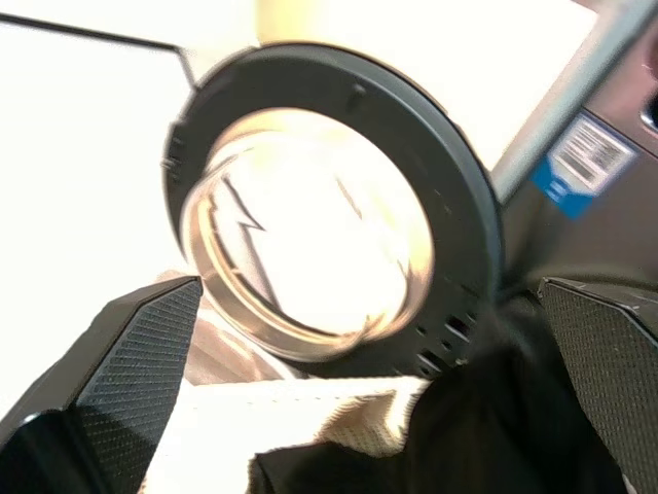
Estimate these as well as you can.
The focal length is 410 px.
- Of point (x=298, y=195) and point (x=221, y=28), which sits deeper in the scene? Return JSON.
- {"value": "point (x=221, y=28)"}
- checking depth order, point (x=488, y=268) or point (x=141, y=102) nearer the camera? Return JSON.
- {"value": "point (x=488, y=268)"}
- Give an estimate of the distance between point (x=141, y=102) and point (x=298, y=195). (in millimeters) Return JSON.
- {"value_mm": 1003}
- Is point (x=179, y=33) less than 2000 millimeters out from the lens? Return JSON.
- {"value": true}
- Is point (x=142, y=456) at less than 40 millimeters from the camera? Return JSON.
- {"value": false}
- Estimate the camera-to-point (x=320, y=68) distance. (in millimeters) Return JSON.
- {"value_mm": 342}
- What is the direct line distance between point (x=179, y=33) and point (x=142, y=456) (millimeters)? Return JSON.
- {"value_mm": 1559}
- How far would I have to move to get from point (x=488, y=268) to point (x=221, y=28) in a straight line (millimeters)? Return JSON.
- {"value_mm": 962}
